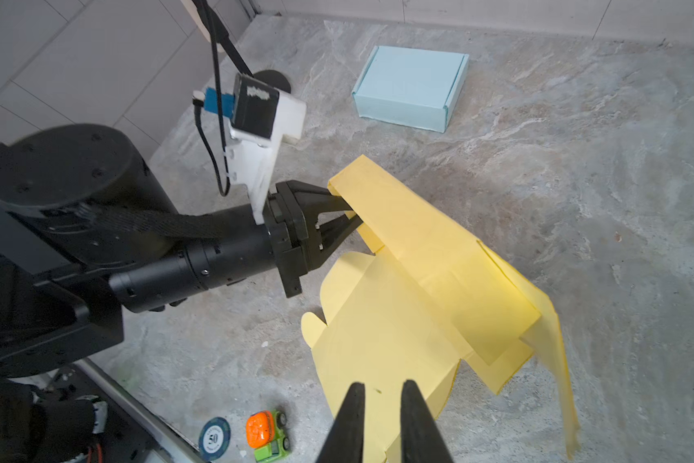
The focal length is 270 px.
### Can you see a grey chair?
Nope

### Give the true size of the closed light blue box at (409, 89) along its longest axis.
0.162 metres

